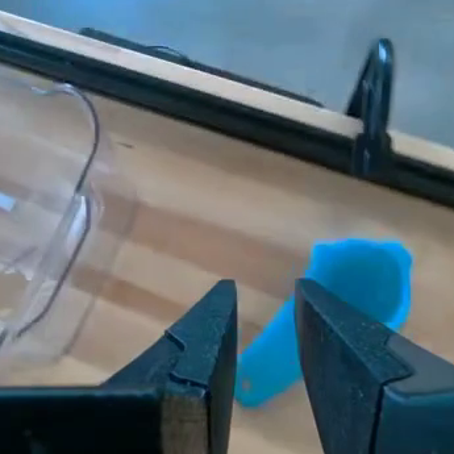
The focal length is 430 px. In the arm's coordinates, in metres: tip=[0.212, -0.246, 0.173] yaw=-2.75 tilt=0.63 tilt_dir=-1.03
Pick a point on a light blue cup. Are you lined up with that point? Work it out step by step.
Light blue cup: pixel (359, 267)
Where the gripper would land if lowered vertically: (274, 320)
Error right in the picture ≈ 0.053 m
Error up in the picture ≈ 0.030 m
Picture right, in the arm's axes = (cos(yaw), sin(yaw)) = (cos(-2.75), sin(-2.75)) = (-0.924, -0.382)
Picture up, in the arm's axes = (-sin(yaw), cos(yaw)) = (0.382, -0.924)
Move = error right × picture right + error up × picture up = 0.053 × (-0.924, -0.382) + 0.030 × (0.382, -0.924) = (-0.038, -0.048) m
Target = tip + move = (0.212, -0.246) + (-0.038, -0.048) = (0.174, -0.294) m
Distance to move = √((-0.038)² + (-0.048)²) = 0.061 m
Lined up (within 0.02 m)? 0.061 ≥ 0.02, so no
